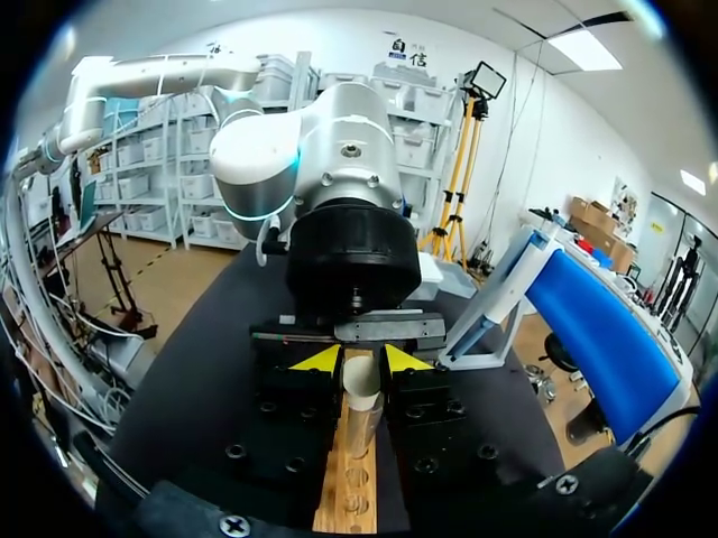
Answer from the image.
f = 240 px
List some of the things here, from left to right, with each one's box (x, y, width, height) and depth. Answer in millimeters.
- white storage bin: [181, 174, 32, 26]; 1653 mm
- white metal shelf: [187, 232, 54, 19]; 1942 mm
- white storage bin: [188, 129, 27, 26]; 1515 mm
- white storage bin: [191, 214, 26, 25]; 1907 mm
- white storage bin: [254, 68, 38, 33]; 1324 mm
- white storage bin: [320, 73, 49, 17]; 1305 mm
- white storage bin: [370, 77, 44, 33]; 1398 mm
- white storage bin: [394, 131, 40, 37]; 1528 mm
- white storage bin: [407, 252, 36, 48]; 531 mm
- white storage bin: [414, 86, 37, 35]; 1390 mm
- yellow tripod: [418, 98, 64, 172]; 1705 mm

